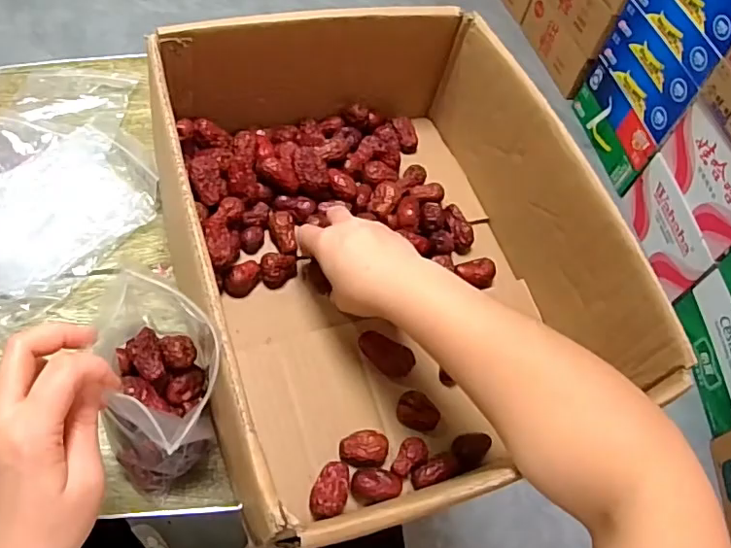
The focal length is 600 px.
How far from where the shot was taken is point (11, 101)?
587 mm

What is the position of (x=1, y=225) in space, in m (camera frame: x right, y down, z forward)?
(-0.348, -0.047, 0.497)

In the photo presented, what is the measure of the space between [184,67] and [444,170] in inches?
12.00

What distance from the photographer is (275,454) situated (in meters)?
0.460

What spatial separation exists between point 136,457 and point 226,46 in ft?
1.192

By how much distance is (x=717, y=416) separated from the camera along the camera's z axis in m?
1.398

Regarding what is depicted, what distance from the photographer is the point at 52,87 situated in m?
0.614

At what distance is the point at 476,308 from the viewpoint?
1.244 ft

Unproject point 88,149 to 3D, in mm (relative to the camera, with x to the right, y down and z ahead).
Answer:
(-288, -133, 571)

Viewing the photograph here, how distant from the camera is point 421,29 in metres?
0.581

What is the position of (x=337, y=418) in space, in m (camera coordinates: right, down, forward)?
(-0.021, 0.119, 0.483)

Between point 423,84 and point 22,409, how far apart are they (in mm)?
544

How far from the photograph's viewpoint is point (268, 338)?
505 millimetres

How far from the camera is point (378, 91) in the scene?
0.640 m

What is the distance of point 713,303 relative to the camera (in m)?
1.433

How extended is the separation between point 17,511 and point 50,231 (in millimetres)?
337
